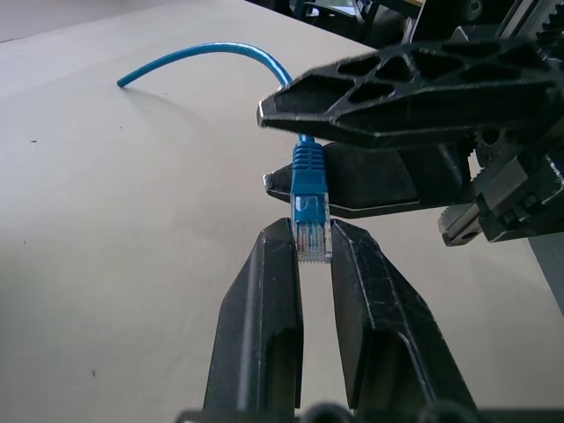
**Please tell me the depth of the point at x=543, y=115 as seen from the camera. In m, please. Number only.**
0.074

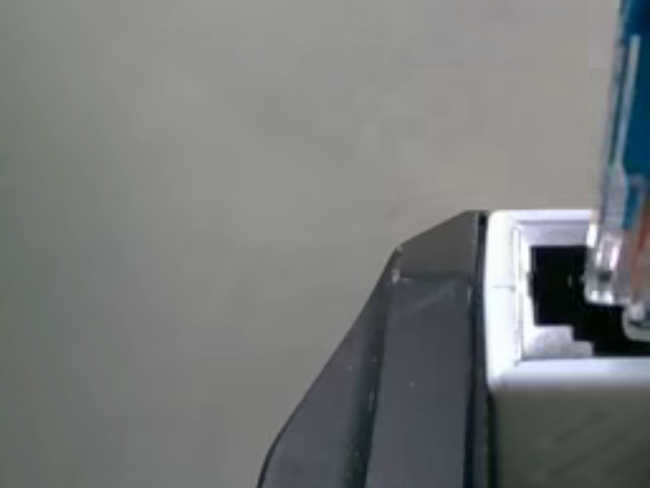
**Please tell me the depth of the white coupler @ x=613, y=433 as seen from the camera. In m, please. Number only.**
0.069

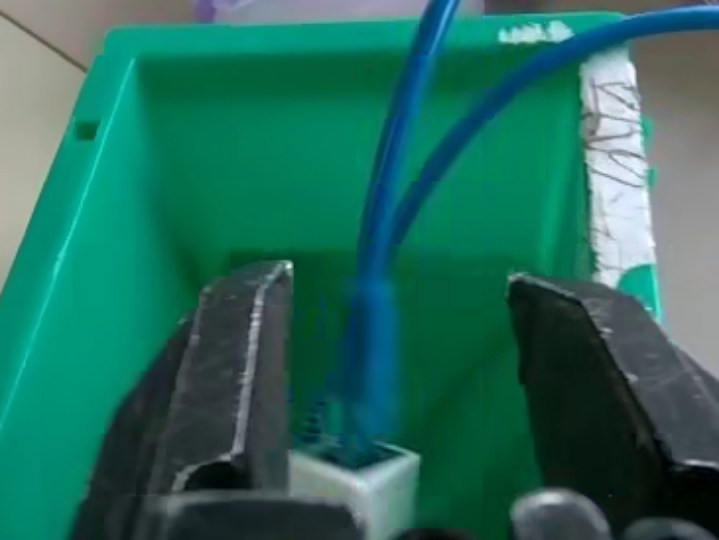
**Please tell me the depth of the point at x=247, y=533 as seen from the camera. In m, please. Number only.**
0.063

